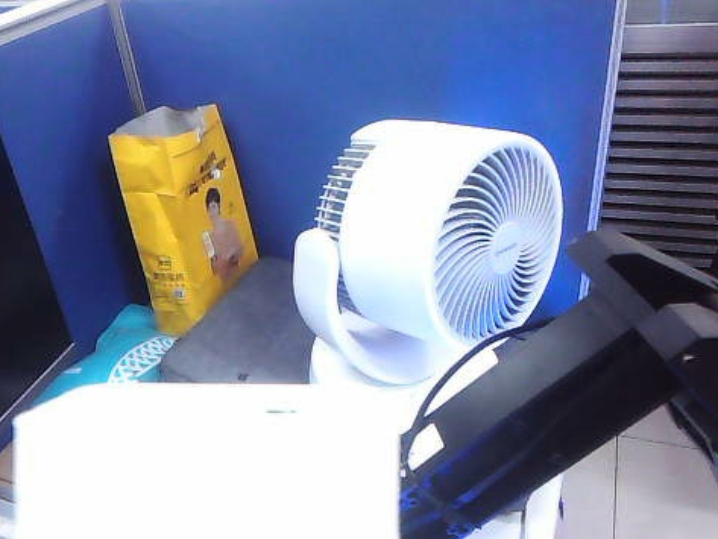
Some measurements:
| real distance the desk fan at x=425, y=257 to the yellow paper bag at x=173, y=157 (centimetres) | 38.3 |
| the desk fan at x=425, y=257 span across (centimetres) | 24.1 |
| farthest of the yellow paper bag at x=173, y=157 and the desk fan at x=425, y=257 | yellow paper bag |
